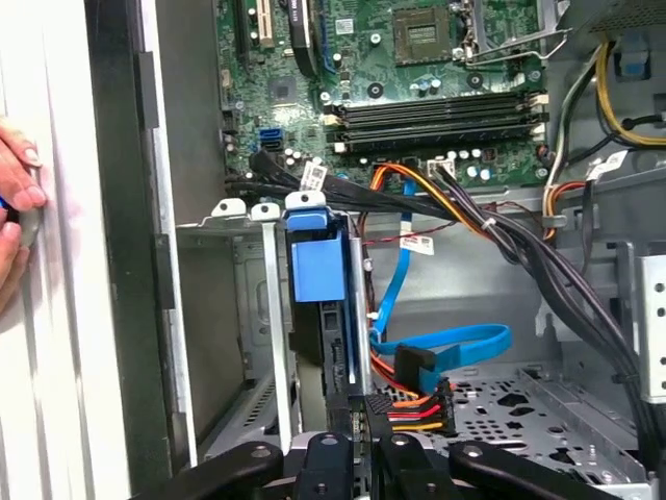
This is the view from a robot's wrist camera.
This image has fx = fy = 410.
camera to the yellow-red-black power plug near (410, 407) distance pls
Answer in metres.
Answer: 0.173 m
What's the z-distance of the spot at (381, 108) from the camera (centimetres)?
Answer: 30.9 cm
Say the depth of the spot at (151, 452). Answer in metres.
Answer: 0.170 m
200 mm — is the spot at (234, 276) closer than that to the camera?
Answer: no
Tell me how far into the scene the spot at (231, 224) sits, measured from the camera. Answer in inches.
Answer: 8.1 in
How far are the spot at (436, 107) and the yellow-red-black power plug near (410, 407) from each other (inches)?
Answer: 8.7 in
